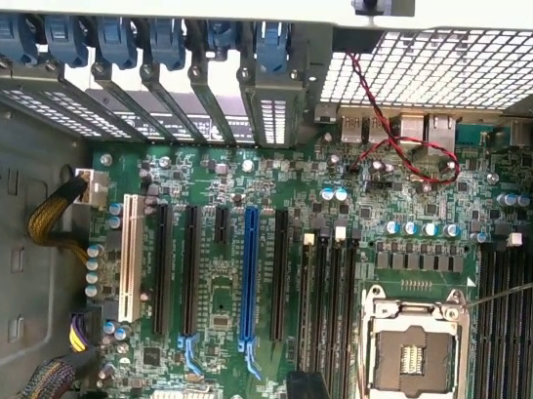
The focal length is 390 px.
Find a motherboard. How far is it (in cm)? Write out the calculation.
Location: (246, 265)
Edge pixels: (89, 299), (532, 279)
Size in pixels = sqrt((532 - 89)^2 + (299 - 279)^2) = 443 px
Real size: about 30.8 cm
Depth = focal length * real size / size in pixels = 390 * 30.8 / 443 = 27.1 cm
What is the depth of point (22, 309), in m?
0.22
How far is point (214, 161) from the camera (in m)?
0.27
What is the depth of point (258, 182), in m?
0.27
